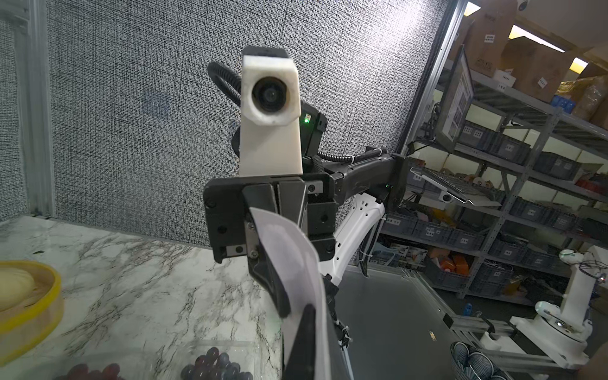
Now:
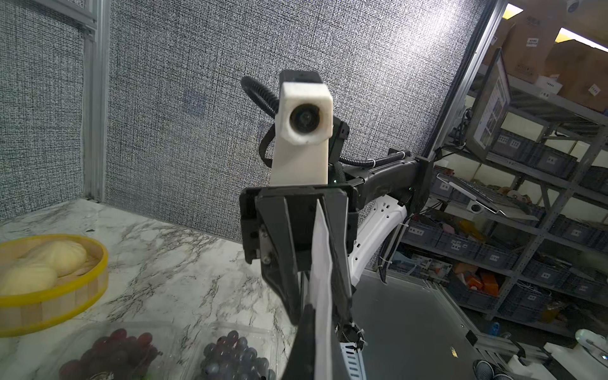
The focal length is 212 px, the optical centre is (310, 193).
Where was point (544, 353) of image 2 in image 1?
[510, 327]
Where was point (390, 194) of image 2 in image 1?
[369, 192]
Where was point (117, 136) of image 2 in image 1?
[66, 142]
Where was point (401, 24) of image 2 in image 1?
[370, 20]
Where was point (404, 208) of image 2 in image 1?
[382, 205]
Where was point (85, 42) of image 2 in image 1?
[16, 35]
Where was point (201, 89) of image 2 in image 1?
[163, 88]
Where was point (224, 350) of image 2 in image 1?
[204, 370]
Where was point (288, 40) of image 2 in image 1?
[256, 34]
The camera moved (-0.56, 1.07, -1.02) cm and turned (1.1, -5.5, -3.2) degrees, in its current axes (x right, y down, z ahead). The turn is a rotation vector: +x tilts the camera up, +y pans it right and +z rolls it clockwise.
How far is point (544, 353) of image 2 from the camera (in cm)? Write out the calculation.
Match in image 1: (510, 327)
Lens distortion: small, but non-square pixels can throw off triangulation
Estimated depth ≈ 62.1 cm
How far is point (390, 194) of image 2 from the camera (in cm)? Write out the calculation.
Match in image 1: (369, 192)
Lens distortion: small
Corrected for the turn = (369, 192) rotated by (-1.1, 5.5, 3.2) degrees = (391, 200)
Parallax in y = 200 - 194 = 6 px, too small to triangulate
Estimated depth ≈ 44.6 cm
